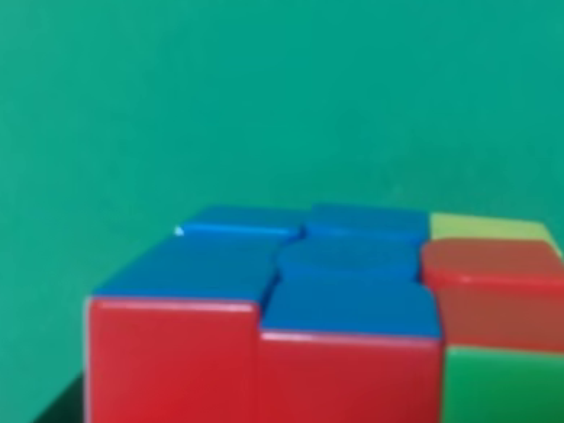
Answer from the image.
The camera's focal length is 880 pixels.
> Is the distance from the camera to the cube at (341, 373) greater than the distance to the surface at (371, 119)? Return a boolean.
false
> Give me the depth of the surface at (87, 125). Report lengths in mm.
The camera sees the surface at (87, 125) at a depth of 163 millimeters.
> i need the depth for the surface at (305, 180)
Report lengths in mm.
The distance between the lens and the surface at (305, 180) is 159 millimeters.
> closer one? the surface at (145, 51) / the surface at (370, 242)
Measured from the camera, the closer of the surface at (145, 51) and the surface at (370, 242) is the surface at (370, 242).
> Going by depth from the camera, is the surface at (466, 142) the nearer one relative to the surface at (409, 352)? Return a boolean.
false
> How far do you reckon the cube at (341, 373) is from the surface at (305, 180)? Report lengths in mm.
Straight-line distance, the cube at (341, 373) to the surface at (305, 180): 72 millimeters.
